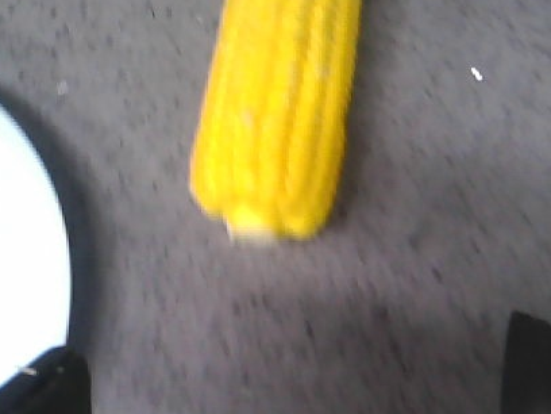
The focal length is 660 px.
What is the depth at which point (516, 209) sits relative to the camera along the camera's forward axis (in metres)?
0.240

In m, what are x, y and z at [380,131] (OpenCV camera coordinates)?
(0.040, -0.028, 0.250)

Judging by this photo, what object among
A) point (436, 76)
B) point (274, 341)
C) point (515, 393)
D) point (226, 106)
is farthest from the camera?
point (436, 76)

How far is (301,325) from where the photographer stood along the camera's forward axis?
233mm

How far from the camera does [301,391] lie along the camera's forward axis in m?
0.228

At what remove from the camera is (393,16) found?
26.2 centimetres

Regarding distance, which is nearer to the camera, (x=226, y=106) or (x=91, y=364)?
(x=226, y=106)

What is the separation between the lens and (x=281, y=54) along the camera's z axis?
0.680 ft

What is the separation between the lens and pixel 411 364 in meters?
0.228

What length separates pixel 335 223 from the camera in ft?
0.793

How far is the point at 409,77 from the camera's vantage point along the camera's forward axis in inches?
10.04

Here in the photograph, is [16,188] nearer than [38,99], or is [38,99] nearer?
[16,188]

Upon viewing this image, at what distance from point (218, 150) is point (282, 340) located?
7.3 centimetres

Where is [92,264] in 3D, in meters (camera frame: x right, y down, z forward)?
(-0.066, 0.021, 0.242)

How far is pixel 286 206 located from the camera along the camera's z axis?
0.203 m

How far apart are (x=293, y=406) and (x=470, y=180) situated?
4.05 inches

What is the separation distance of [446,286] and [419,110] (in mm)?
67

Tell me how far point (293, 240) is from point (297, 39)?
72 millimetres

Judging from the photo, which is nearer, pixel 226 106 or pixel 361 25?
pixel 226 106

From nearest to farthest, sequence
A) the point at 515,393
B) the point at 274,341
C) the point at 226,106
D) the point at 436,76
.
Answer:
the point at 515,393
the point at 226,106
the point at 274,341
the point at 436,76

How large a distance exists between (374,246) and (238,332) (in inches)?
2.26

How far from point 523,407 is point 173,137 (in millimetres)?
175

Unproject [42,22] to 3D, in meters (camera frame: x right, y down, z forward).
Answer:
(-0.092, -0.073, 0.267)
